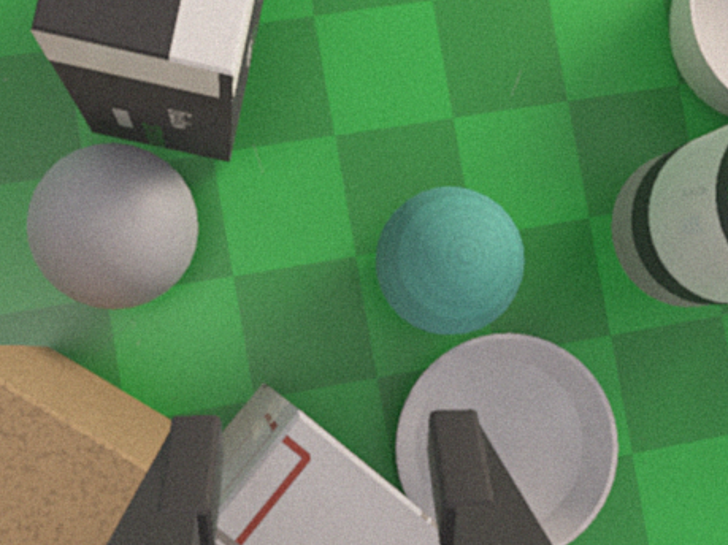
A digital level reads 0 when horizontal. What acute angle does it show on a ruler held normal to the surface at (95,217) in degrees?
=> 83
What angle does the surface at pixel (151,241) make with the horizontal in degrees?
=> 35
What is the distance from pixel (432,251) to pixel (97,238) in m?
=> 0.082
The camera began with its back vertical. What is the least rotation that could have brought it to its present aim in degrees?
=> 81
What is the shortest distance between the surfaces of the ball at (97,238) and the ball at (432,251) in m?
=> 0.048
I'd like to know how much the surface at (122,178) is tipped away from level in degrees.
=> 30
